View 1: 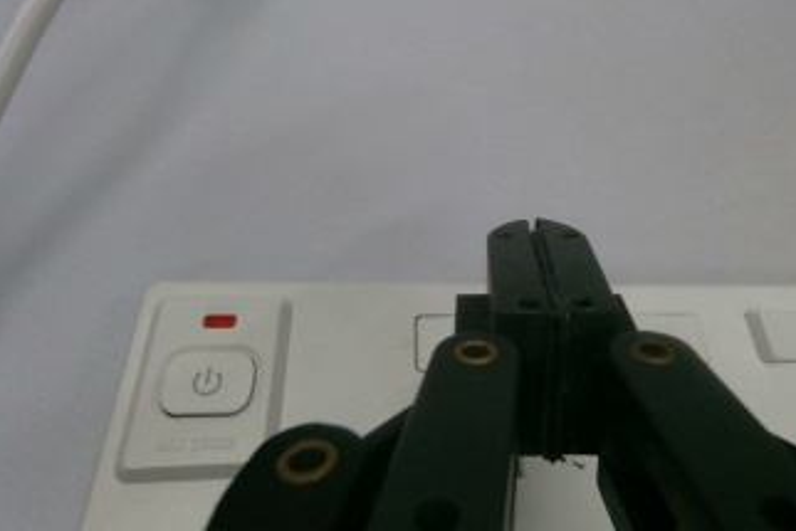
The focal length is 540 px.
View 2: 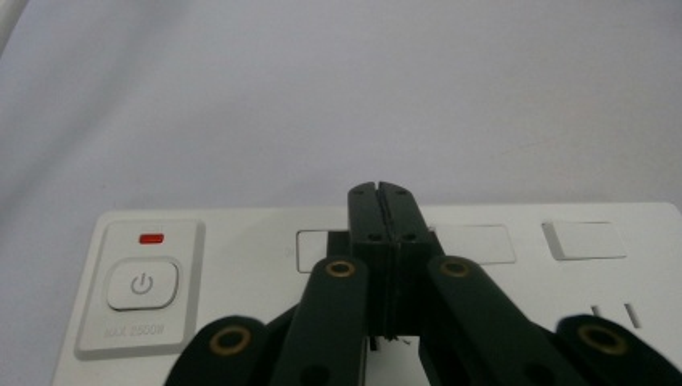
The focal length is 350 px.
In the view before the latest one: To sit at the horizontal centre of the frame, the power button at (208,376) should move right.
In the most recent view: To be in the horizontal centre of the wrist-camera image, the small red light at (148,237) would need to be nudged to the right.
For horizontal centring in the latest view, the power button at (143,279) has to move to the right.
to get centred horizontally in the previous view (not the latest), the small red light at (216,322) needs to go right.
